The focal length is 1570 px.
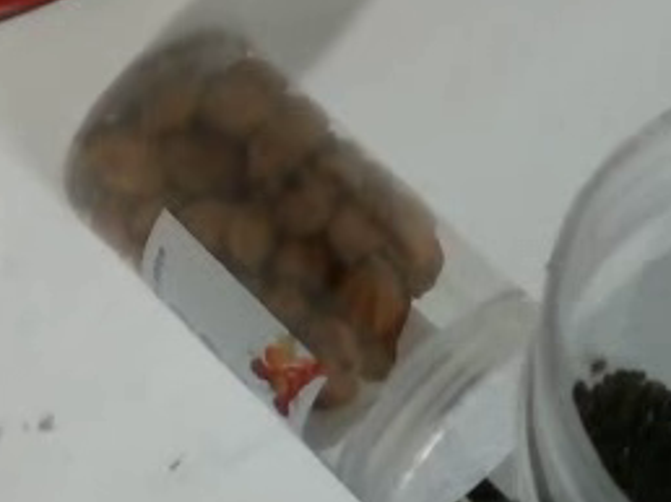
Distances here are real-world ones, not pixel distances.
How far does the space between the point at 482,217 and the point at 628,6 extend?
0.100 metres

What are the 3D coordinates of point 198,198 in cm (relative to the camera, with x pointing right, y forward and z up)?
(-3.2, 37.9, 1.2)

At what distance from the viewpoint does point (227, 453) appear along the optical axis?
60.3cm

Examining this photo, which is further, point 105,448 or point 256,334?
point 105,448

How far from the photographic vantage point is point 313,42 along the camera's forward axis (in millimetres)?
441

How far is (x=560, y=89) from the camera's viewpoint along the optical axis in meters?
0.588

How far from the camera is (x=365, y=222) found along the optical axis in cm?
37.2

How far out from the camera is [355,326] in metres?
0.361

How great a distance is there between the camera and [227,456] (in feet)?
1.979

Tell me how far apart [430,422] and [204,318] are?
0.065 m

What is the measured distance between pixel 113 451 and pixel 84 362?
0.065m

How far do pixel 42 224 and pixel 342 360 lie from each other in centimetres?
9.5

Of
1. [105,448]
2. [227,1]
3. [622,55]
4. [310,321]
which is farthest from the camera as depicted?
[622,55]

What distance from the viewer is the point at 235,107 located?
0.387 m

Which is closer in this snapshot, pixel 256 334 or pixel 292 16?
pixel 256 334

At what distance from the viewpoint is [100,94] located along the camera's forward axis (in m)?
0.389

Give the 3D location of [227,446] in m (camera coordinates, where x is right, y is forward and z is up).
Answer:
(-0.041, 0.597, -0.074)

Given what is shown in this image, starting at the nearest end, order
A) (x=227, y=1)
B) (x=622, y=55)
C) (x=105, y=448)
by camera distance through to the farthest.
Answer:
1. (x=227, y=1)
2. (x=105, y=448)
3. (x=622, y=55)

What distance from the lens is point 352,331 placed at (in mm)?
361

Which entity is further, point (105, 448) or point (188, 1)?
point (105, 448)

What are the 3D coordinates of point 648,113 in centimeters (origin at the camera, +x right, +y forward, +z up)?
(13.5, 67.6, 6.0)

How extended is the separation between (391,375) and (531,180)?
290 mm
